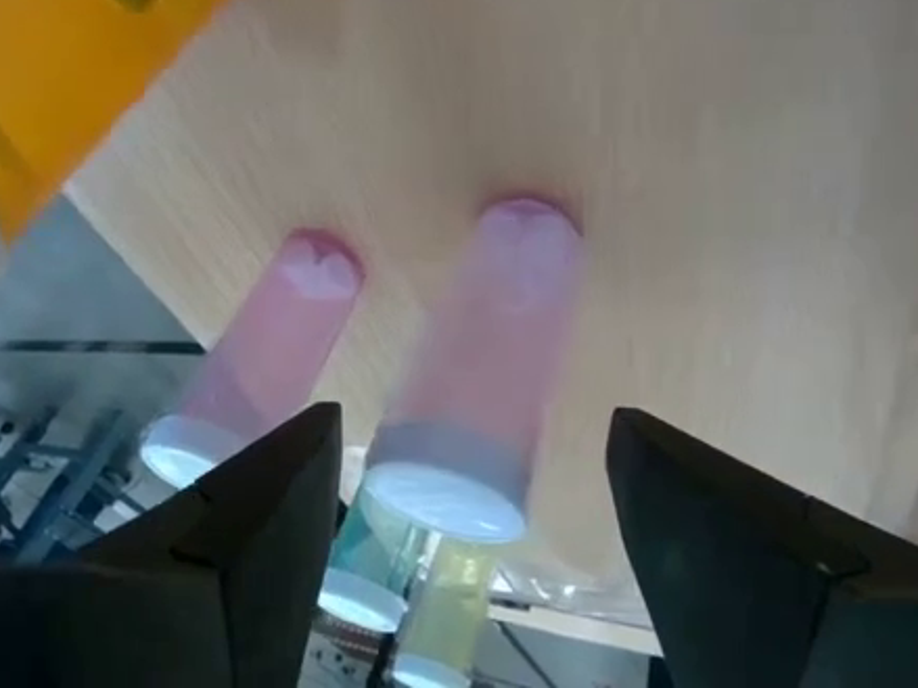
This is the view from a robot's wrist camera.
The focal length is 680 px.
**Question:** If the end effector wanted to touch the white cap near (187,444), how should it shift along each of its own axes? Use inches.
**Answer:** 2.1 inches left / 0.5 inches down / 0.7 inches forward

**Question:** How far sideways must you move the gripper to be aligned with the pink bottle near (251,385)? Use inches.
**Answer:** 1.8 inches left

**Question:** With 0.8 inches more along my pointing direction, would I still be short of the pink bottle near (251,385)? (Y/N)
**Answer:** Y

